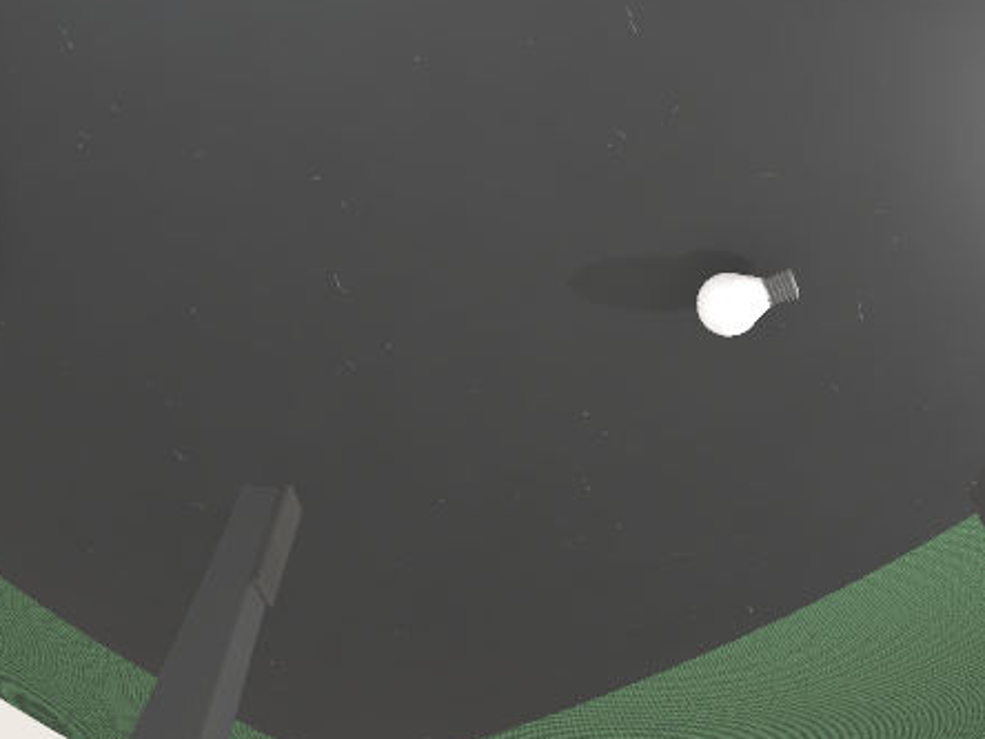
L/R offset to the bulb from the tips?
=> 0.079 meters right
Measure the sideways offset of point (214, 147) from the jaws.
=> 0.201 meters left
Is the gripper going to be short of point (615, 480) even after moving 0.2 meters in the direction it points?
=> yes
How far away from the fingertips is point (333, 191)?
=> 0.321 meters
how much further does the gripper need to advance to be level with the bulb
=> 0.245 meters
